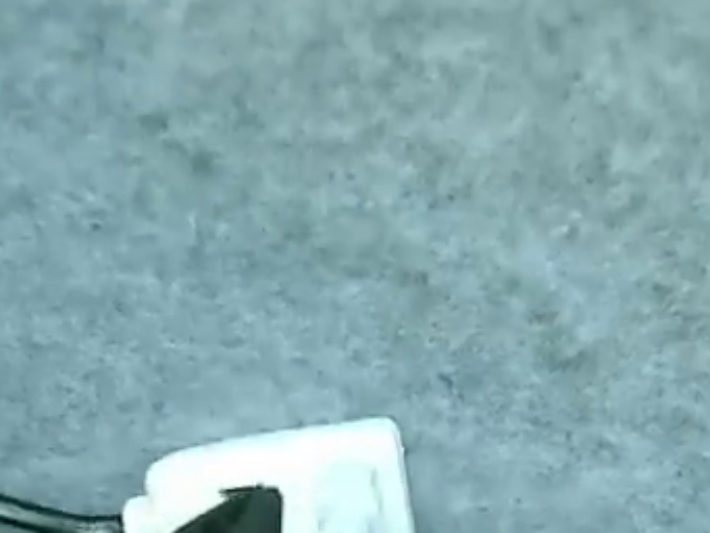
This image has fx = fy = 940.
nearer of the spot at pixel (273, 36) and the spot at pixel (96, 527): The spot at pixel (273, 36)
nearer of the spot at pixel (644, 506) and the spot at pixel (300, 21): The spot at pixel (300, 21)
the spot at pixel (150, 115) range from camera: 0.17 metres
